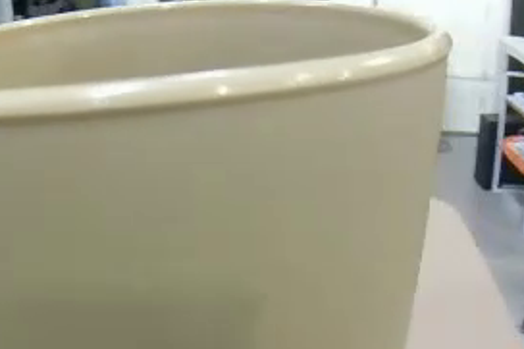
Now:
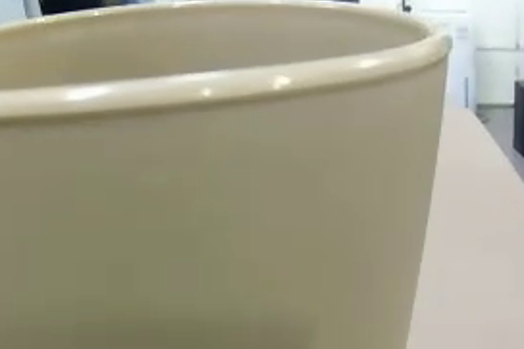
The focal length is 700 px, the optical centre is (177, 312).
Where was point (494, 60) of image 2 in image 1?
[460, 89]
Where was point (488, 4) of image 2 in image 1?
[458, 33]
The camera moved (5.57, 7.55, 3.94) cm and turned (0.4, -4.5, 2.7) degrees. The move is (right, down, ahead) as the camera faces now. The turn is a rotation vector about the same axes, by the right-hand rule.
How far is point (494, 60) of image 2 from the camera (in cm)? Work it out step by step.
Same point in image 1: (460, 89)
Lens distortion: too large to triangulate
Depth ≈ 346.3 cm
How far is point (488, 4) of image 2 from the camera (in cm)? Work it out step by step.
Same point in image 1: (458, 33)
Lens distortion: too large to triangulate
Depth ≈ 330.8 cm
